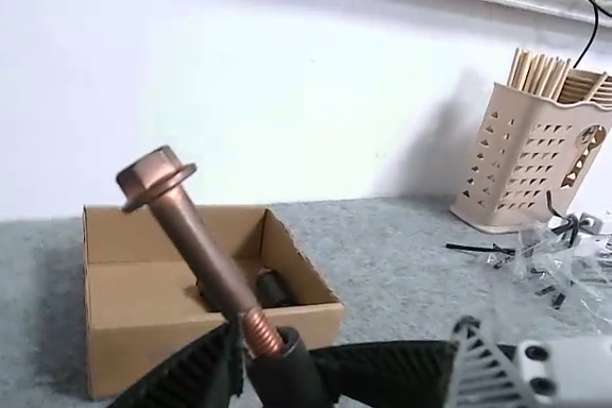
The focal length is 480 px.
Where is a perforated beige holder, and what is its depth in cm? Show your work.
Position in the image: (538, 143)
Opposite edges: (508, 231), (554, 101)
Size in pixels = sqrt((554 - 508)^2 + (231 - 101)^2) = 138 px
Physical size: about 14.5 cm
Distance from the camera = focal length * physical size / size in pixels = 480 * 14.5 / 138 = 50.4 cm
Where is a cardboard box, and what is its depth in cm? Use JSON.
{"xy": [146, 271], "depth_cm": 38.6}
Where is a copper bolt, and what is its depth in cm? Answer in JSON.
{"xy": [150, 183], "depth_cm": 11.1}
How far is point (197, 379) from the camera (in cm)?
9.8
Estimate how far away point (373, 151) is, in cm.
58.5
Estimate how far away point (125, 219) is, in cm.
37.0
